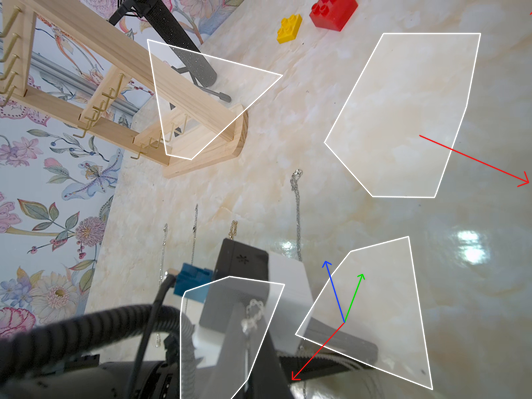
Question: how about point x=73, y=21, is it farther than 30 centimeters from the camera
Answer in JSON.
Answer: {"value": false}

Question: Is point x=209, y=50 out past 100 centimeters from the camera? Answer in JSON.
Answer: {"value": false}

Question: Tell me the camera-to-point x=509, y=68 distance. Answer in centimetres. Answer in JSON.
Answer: {"value_cm": 17.5}

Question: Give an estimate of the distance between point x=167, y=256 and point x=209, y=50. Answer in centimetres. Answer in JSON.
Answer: {"value_cm": 43.5}

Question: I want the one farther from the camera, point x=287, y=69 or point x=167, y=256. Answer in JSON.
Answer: {"value": "point x=167, y=256"}

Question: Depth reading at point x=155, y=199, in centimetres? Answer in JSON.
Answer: {"value_cm": 49.6}

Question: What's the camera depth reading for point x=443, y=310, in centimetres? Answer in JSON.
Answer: {"value_cm": 16.9}

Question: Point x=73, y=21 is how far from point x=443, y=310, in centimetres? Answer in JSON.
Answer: {"value_cm": 37.4}

